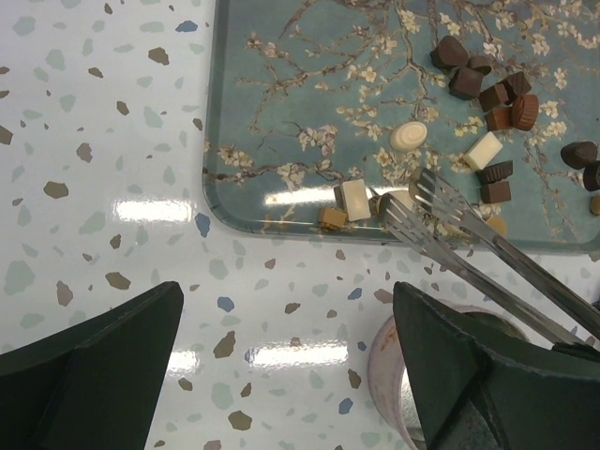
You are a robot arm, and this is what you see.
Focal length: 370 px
Query: Splitting the image down the middle and listing items per half, on which half's list, left or right, does the chocolate at pixel (x=577, y=155) appear?
Result: right
Query: Splitting the photo into two halves along a vertical line through the gripper, is the chocolate at pixel (x=577, y=155) missing from the right or left part?
Result: left
